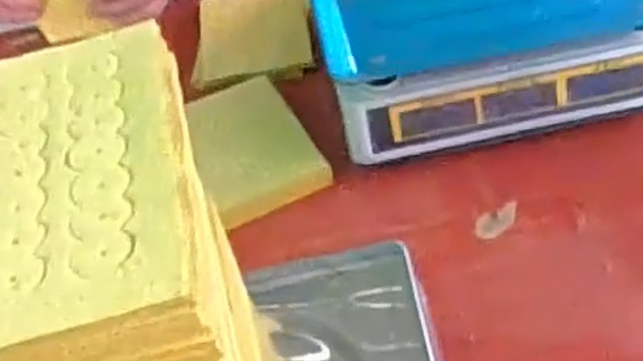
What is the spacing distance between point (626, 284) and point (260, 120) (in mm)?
346

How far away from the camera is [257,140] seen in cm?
71.9

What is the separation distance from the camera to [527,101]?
26.56 inches

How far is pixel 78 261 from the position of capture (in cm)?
29.0

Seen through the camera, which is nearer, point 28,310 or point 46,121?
point 28,310

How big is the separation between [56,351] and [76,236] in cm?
4.4

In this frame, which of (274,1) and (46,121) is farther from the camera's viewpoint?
(274,1)

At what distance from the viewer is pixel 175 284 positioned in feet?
0.897

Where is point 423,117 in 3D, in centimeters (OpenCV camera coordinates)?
(8.8, -5.4, 68.4)

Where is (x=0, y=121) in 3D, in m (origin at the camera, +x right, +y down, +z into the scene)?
(-0.133, -0.024, 0.353)

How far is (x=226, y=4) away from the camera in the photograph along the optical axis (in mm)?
925

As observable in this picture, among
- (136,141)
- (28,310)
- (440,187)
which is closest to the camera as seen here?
(28,310)

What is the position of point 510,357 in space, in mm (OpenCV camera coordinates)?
(138, 130, 572)

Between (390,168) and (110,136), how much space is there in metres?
0.406

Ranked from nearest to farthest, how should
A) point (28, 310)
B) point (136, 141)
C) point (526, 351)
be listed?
point (28, 310), point (136, 141), point (526, 351)

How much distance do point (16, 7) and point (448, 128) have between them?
0.487 metres

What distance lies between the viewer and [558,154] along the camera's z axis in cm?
69.3

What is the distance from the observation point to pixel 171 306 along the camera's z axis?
10.76 inches

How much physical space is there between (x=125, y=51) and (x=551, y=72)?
411 millimetres

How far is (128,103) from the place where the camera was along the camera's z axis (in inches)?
13.61

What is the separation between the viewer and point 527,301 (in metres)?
0.599

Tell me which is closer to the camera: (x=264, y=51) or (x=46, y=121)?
(x=46, y=121)

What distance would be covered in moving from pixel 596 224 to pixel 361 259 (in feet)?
0.730
